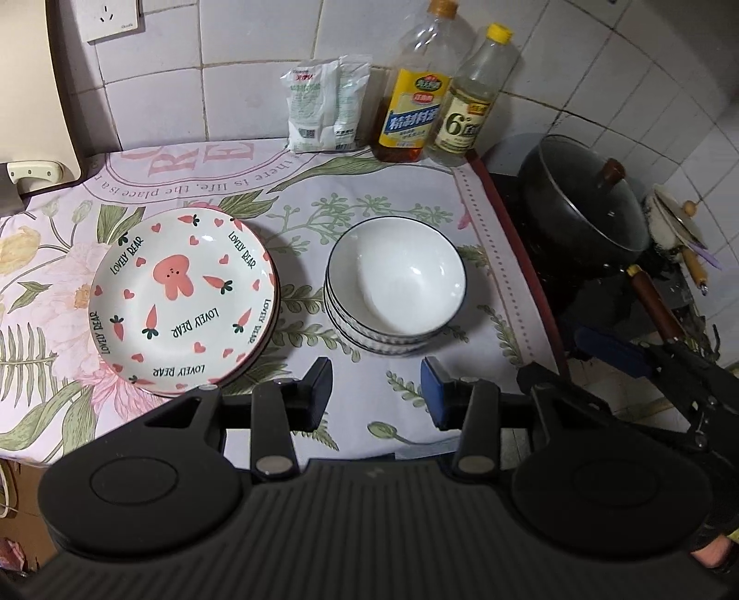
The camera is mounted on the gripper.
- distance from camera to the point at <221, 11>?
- About 28.0 centimeters.
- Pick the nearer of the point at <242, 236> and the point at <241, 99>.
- The closer one is the point at <242, 236>.
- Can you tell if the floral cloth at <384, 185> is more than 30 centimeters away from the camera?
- yes
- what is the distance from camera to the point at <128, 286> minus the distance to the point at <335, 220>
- Around -12.5 centimeters, I think.
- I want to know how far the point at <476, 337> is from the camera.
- Roughly 39.2 centimeters from the viewpoint.
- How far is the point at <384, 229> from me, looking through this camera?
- Depth: 31.6 centimeters.
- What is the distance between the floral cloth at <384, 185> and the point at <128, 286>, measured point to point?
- About 35.4 centimeters.
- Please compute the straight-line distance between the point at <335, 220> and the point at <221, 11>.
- 31.0 centimeters
